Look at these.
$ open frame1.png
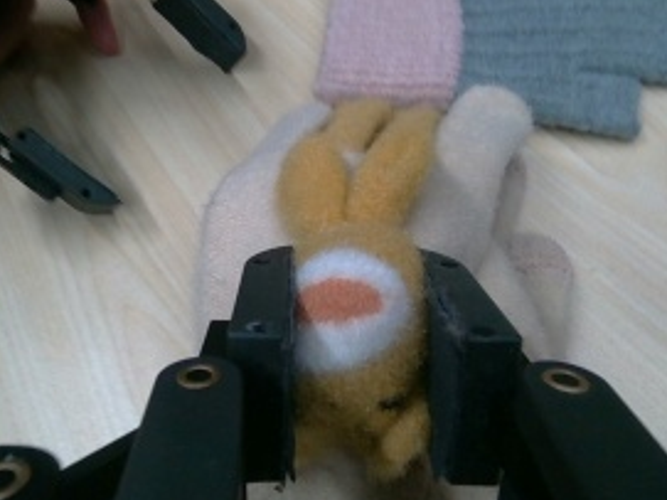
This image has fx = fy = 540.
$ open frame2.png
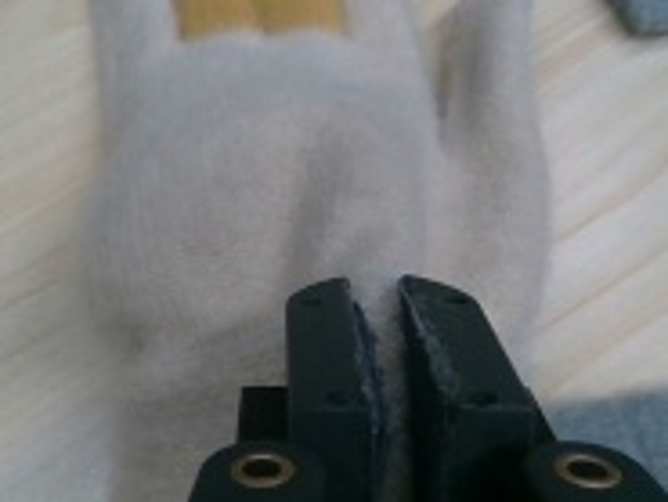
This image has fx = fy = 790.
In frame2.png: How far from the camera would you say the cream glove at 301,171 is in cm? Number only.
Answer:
16.2
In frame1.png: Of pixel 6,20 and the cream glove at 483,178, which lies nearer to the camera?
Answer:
cream glove at 483,178
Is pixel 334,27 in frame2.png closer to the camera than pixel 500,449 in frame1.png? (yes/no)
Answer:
No
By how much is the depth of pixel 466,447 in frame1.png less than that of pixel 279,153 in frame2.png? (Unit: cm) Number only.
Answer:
9.0
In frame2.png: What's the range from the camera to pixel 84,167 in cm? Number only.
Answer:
17.5
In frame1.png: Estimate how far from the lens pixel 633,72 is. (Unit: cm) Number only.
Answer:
20.1
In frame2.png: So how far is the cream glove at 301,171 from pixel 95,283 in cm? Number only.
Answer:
4.7
